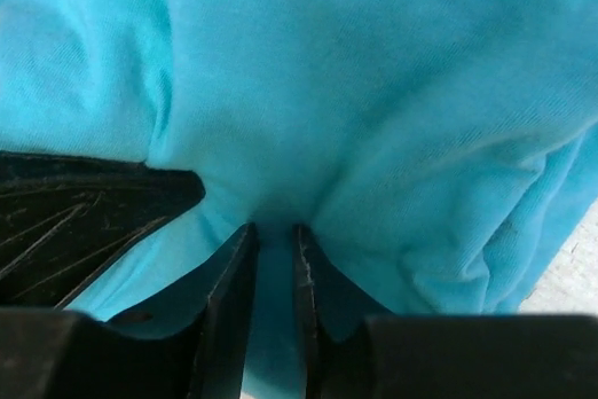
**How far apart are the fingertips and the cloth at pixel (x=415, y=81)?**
Around 0.068 m.

